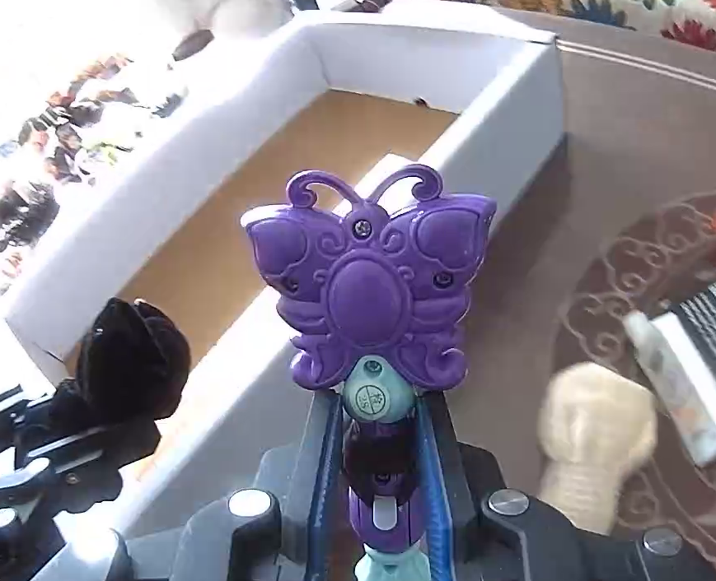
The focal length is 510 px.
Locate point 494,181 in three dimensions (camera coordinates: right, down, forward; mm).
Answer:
(100, -80, 356)

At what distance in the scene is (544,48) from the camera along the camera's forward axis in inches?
13.36

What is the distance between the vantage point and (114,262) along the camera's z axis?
0.484 meters

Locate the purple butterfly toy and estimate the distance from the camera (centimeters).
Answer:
[371,290], 10.2 centimeters

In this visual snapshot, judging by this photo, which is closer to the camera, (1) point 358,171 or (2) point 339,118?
(1) point 358,171

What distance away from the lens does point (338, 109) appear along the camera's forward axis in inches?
21.47

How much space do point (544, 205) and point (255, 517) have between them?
36.1 centimetres

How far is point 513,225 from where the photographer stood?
379mm

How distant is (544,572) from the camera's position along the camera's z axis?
0.200 feet

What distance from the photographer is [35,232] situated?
2.393 ft

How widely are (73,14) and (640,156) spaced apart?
172.6 centimetres

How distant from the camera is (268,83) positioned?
52.9 cm

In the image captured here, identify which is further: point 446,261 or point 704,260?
point 704,260

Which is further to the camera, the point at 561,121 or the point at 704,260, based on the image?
the point at 561,121

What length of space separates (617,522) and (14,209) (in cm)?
102.2

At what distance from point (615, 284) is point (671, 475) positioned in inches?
5.42

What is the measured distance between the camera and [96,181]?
834 mm

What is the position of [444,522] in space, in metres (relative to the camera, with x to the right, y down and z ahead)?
(0.014, 0.037, 0.075)
